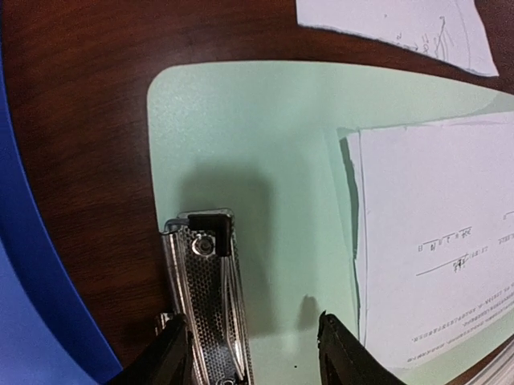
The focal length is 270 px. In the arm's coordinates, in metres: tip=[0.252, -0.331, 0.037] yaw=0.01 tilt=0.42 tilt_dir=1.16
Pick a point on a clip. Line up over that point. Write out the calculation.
Clip: at (208, 305)
Where the gripper would land: (248, 307)
Gap right in the picture ~ -0.017 m
Gap up in the picture ~ 0.003 m
Picture right, in the arm's axes = (cos(yaw), sin(yaw)) = (cos(0.01), sin(0.01)) = (1.000, 0.010)
Picture up, in the arm's axes = (-sin(yaw), cos(yaw)) = (-0.010, 1.000)
Move = gap right * picture right + gap up * picture up = -0.017 * (1.000, 0.010) + 0.003 * (-0.010, 1.000) = (-0.017, 0.003) m
Goal = tip + move = (0.252, -0.331) + (-0.017, 0.003) = (0.235, -0.328) m
Length of the move = sqrt((-0.017)**2 + 0.003**2) = 0.017 m
Already lined up (within 0.02 m)? 0.017 < 0.02, so yes
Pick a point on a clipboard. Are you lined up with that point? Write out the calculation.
Clipboard: at (242, 120)
Where the gripper would land: (248, 307)
Gap right in the picture ~ -0.003 m
Gap up in the picture ~ 0.079 m
Picture right, in the arm's axes = (cos(yaw), sin(yaw)) = (cos(0.01), sin(0.01)) = (1.000, 0.010)
Picture up, in the arm's axes = (-sin(yaw), cos(yaw)) = (-0.010, 1.000)
Move = gap right * picture right + gap up * picture up = -0.003 * (1.000, 0.010) + 0.079 * (-0.010, 1.000) = (-0.004, 0.079) m
Goal = tip + move = (0.252, -0.331) + (-0.004, 0.079) = (0.248, -0.252) m
Length of the move = sqrt((-0.004)**2 + 0.079**2) = 0.079 m
Lined up (within 0.02 m)? 0.079 >= 0.02, so no
